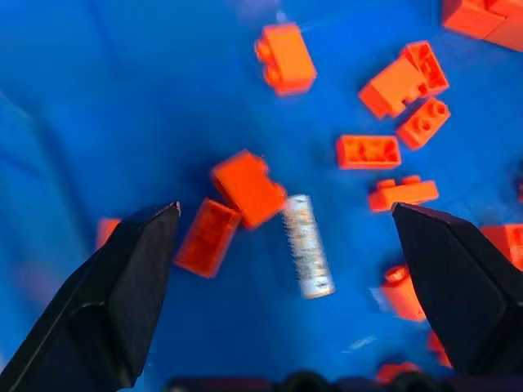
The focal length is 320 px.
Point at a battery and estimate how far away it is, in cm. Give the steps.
Pixel: (315, 278)
Opposite edges: (293, 196), (319, 297)
Size in the image = √((319 - 293)² + (297 - 196)²) = 104 px
Physical size ≈ 4.5 cm
Depth = focal length × physical size / size in the image = 320 × 4.5 / 104 = 13.8 cm
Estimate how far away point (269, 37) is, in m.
0.160
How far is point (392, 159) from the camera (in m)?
0.165
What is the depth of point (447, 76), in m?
0.195
